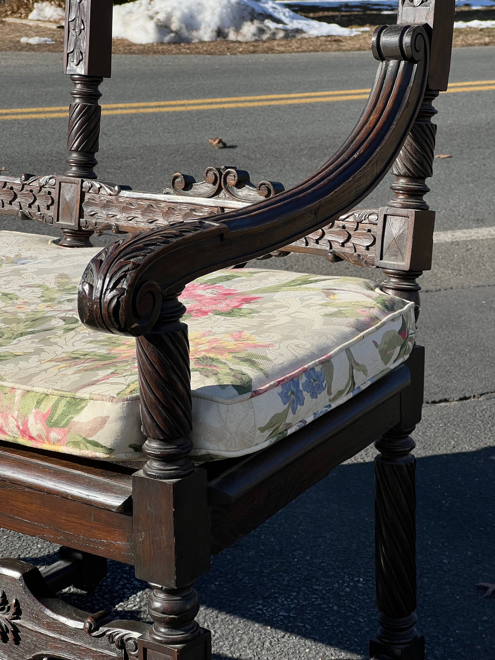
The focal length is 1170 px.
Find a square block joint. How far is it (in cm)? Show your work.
Position in the image: (405, 239)
Edge pixels: (403, 270), (407, 208)
Apparent size = √((407 − 403)² + (270 − 208)²) = 62 px
Actual size ≈ 9.6 cm
Depth = focal length × actual size ÷ apparent size = 1170 × 9.6 ÷ 62 = 181.2 cm
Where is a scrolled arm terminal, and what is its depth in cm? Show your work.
Position in the image: (269, 220)
Edge pixels: (91, 326), (427, 78)
Apparent size = √((427 − 91)² + (326 − 78)²) = 418 px
Actual size ≈ 51.4 cm
Depth = focal length × actual size ÷ apparent size = 1170 × 51.4 ÷ 418 = 143.9 cm
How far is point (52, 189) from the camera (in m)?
2.411
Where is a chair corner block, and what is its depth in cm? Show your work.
Position in the image: (171, 529)
Edge pixels: (171, 479), (172, 587)
Apparent size = √((172 − 171)² + (587 − 479)²) = 108 px
Actual size ≈ 12.5 cm
Depth = focal length × actual size ÷ apparent size = 1170 × 12.5 ÷ 108 = 135.4 cm
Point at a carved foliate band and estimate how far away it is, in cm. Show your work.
Position in the image: (133, 278)
Edge pixels: (86, 324), (202, 220)
Apparent size = √((202 − 86)² + (324 − 220)²) = 156 px
Actual size ≈ 16.4 cm
Depth = focal length × actual size ÷ apparent size = 1170 × 16.4 ÷ 156 = 123.0 cm
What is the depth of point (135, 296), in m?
1.218
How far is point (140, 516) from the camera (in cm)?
135.5
